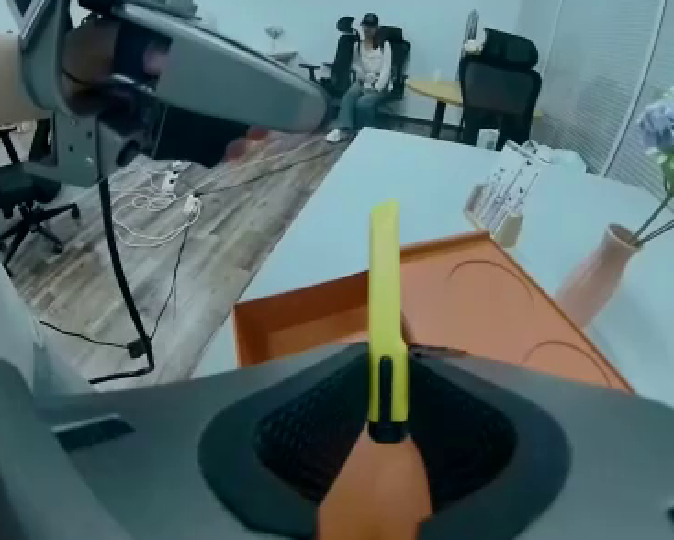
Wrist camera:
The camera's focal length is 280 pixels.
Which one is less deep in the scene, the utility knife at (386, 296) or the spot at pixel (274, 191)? the utility knife at (386, 296)
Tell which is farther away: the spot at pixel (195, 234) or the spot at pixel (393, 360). the spot at pixel (195, 234)
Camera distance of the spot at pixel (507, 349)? about 191 mm
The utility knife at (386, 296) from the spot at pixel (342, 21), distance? about 3365 mm
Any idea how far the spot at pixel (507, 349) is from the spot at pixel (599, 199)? about 661 mm
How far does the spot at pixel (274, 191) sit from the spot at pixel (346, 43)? about 1964 mm
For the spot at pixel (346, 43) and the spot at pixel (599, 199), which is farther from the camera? the spot at pixel (346, 43)
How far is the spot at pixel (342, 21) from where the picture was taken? about 2209 mm
